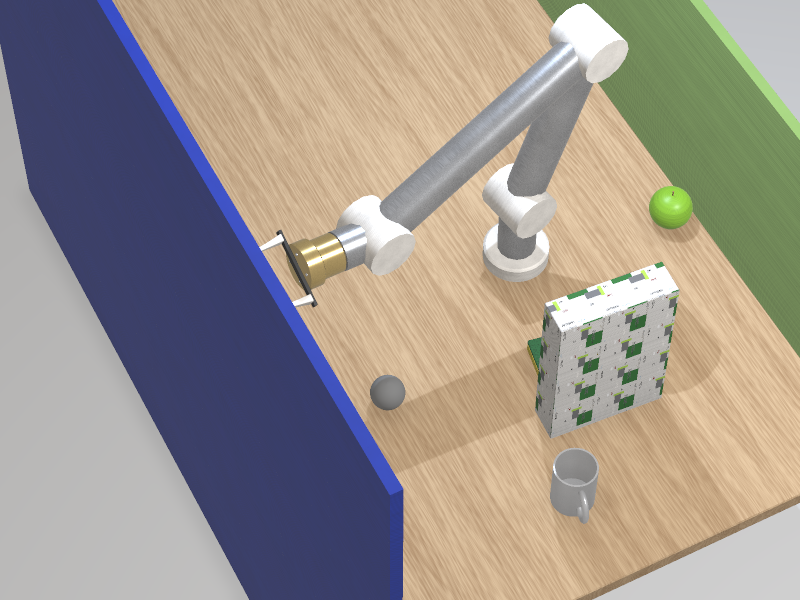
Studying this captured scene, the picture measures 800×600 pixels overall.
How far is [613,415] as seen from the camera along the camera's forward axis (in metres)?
3.807

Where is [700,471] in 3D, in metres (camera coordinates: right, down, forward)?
(0.473, 0.270, 3.749)

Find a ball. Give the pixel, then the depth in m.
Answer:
(387, 392), 3.770 m

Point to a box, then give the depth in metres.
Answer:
[605,349], 3.631 metres

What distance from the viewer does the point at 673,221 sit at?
13.061 ft

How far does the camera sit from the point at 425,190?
11.815 ft

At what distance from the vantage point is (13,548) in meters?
4.408

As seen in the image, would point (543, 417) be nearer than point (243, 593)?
Yes

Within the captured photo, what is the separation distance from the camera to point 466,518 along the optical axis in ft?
12.132

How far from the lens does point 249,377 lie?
3.585 meters

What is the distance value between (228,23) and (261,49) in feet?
0.286

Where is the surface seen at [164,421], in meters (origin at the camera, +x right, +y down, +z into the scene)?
(-0.441, 0.227, 4.453)

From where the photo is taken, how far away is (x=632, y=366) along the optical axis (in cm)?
370.7

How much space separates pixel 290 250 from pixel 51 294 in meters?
1.289

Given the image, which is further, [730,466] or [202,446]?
[202,446]

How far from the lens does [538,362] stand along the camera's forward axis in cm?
383.6

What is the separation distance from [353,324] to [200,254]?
42.1 cm

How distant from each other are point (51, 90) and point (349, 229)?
33.94 inches

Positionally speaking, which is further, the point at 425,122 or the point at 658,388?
the point at 425,122
